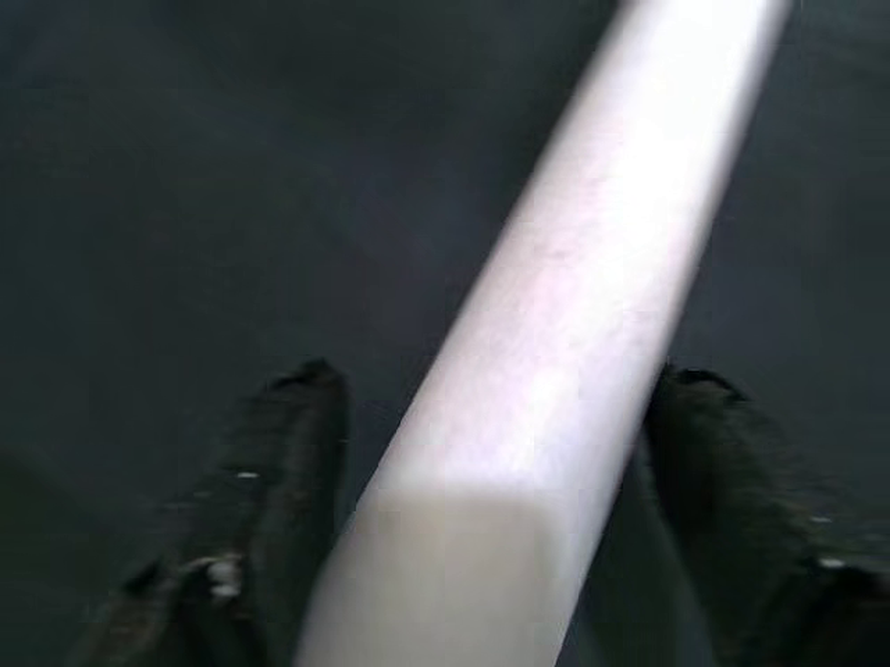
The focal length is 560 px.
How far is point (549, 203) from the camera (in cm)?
10.0
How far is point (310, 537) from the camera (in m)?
0.07
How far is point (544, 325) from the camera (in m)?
0.09
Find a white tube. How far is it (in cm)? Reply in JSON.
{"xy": [459, 566], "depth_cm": 7.7}
